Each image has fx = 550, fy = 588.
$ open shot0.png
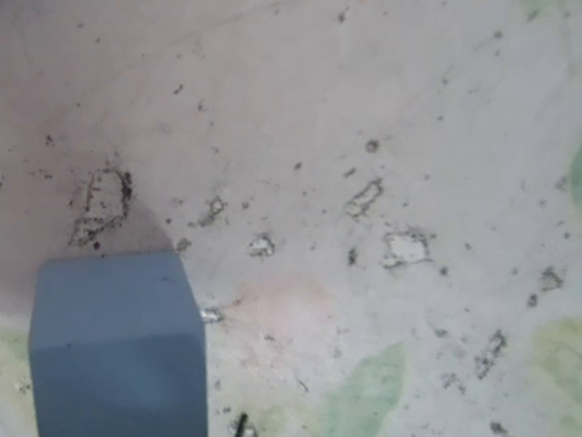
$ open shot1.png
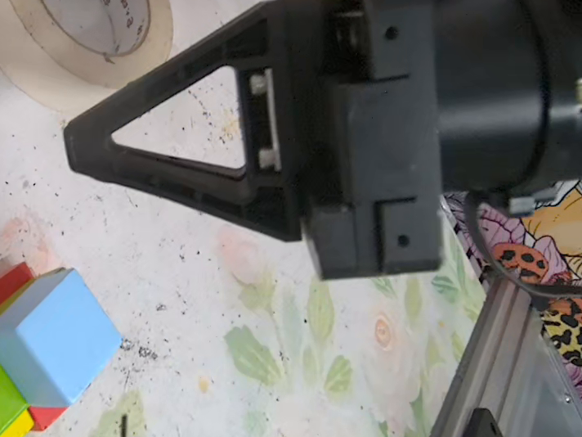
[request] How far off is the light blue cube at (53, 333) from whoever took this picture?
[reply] 16.5 centimetres
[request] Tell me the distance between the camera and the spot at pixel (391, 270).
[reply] 14.9 centimetres
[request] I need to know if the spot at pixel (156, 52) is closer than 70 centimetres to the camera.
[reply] yes
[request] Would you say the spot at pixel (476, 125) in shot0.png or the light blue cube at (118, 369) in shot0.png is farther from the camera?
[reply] the spot at pixel (476, 125) in shot0.png
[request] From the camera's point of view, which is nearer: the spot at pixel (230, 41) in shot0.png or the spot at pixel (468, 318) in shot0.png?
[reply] the spot at pixel (230, 41) in shot0.png
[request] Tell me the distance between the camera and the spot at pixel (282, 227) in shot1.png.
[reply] 17.4 centimetres
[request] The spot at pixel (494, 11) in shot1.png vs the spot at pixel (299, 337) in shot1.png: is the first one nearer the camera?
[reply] yes
